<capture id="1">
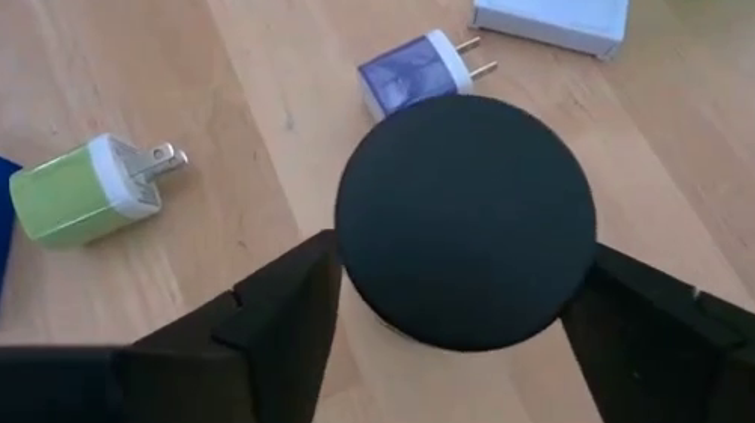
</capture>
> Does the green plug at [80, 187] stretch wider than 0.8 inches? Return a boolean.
True
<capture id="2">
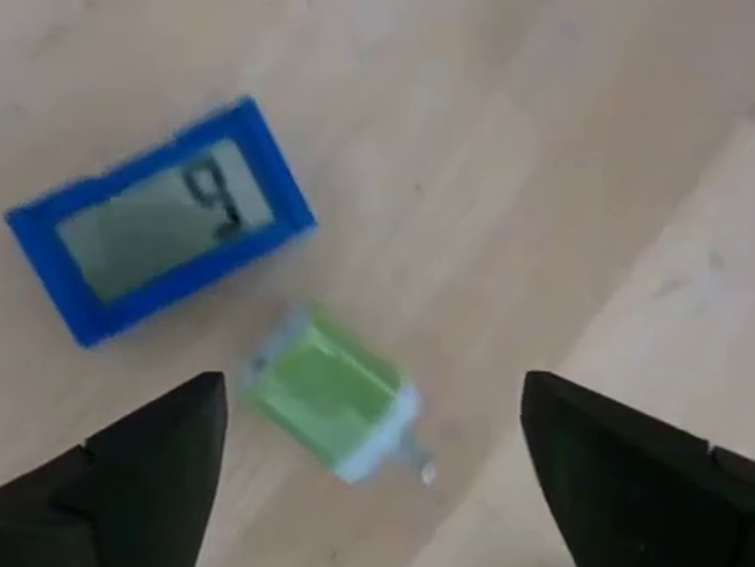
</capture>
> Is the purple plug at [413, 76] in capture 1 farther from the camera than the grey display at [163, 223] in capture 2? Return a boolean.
True
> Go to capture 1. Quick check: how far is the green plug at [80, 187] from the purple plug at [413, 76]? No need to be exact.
Around 5 inches
